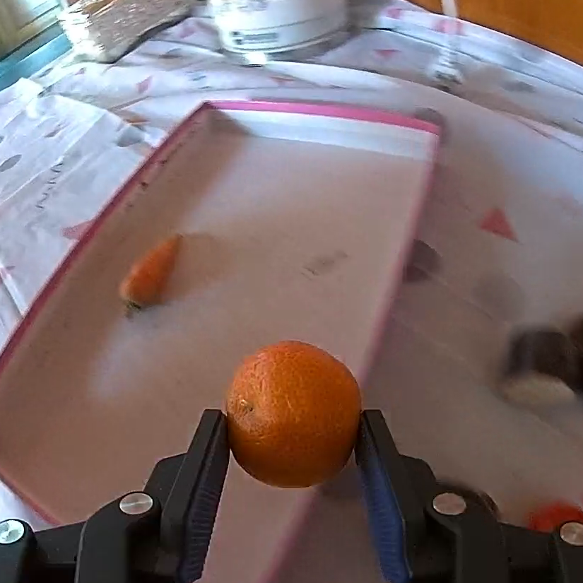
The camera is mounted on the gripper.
**Question:** Let's figure out how wide the round orange fruit located at (294,403) is.
[a] 3.7 inches
[b] 1.9 inches
[c] 2.6 inches
[d] 1.3 inches
**Answer:** d

**Question:** Tell me which of the round orange fruit located at (294,403) and the shallow pink-rimmed cardboard tray is more distant from the lens.
[a] the round orange fruit
[b] the shallow pink-rimmed cardboard tray
**Answer:** b

